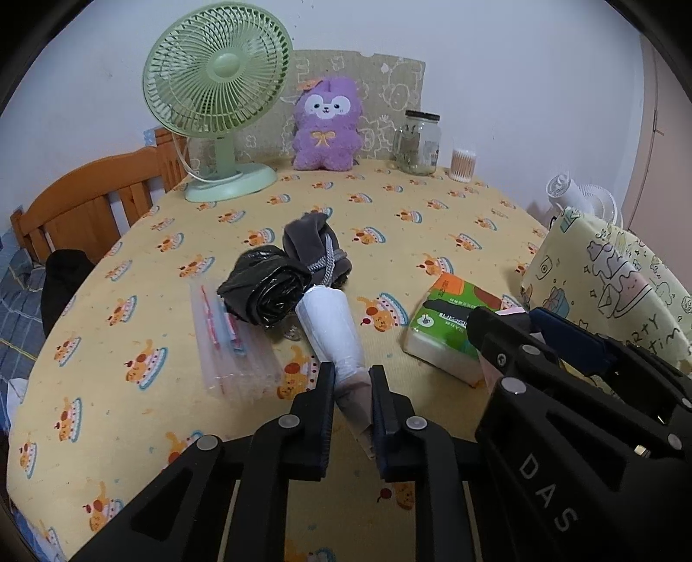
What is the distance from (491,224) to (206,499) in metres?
0.419

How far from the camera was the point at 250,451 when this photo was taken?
6.0 cm

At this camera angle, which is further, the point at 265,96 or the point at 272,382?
the point at 265,96

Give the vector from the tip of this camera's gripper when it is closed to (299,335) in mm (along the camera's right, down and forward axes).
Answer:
(-33, -12, 47)

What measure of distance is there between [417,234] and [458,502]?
0.286 meters

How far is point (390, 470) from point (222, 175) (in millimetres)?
485

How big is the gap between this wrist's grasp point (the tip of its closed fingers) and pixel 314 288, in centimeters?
4.8

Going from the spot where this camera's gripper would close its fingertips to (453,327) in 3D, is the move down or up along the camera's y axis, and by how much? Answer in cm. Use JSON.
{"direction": "up", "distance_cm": 1.9}

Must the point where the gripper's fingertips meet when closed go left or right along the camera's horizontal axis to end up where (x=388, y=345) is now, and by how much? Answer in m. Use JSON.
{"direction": "right", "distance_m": 0.027}

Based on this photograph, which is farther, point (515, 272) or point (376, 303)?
point (515, 272)

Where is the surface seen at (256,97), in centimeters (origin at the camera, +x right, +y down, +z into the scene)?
(-13.2, -29.3, 28.0)

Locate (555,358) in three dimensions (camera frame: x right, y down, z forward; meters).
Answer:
(0.071, 0.019, 0.070)

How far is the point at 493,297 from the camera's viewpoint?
0.182m

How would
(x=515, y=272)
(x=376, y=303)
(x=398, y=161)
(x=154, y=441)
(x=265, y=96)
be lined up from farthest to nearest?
(x=398, y=161)
(x=265, y=96)
(x=515, y=272)
(x=376, y=303)
(x=154, y=441)

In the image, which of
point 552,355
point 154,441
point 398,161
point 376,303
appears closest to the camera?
point 552,355

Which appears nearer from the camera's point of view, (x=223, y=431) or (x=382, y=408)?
(x=382, y=408)

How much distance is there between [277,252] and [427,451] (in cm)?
15.7

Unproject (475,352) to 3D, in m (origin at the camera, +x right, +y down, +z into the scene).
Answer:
(0.074, 0.029, 0.141)

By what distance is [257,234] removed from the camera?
0.281 m

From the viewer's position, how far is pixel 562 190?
0.498 m

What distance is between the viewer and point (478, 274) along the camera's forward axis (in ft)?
0.800

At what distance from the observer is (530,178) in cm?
63.1

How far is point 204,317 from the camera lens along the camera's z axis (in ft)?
0.484

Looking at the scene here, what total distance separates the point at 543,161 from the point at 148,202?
1.167 m

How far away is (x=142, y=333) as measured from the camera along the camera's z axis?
16.6 cm

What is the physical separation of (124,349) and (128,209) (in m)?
0.634

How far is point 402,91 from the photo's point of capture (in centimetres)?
46.9
